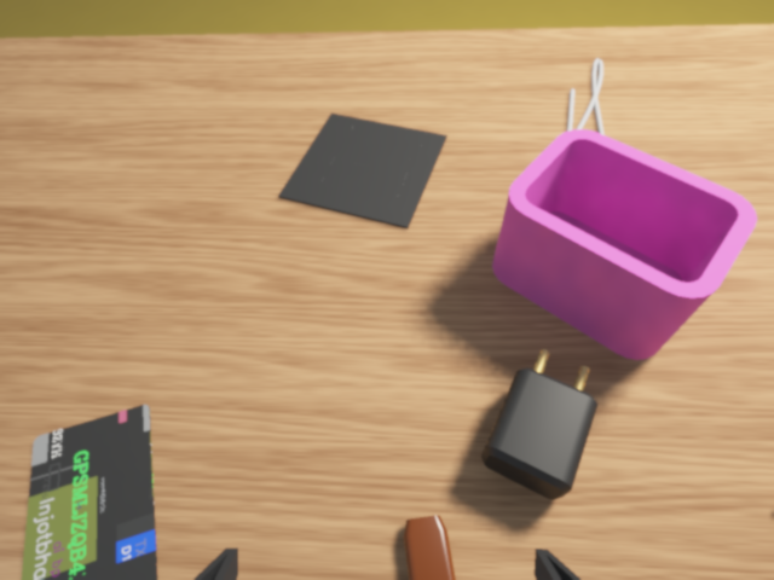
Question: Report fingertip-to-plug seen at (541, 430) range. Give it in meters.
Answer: 0.084 meters

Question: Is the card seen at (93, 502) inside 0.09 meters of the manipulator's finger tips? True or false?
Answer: false

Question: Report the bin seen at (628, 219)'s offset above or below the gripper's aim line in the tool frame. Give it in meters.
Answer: up: 0.111 meters

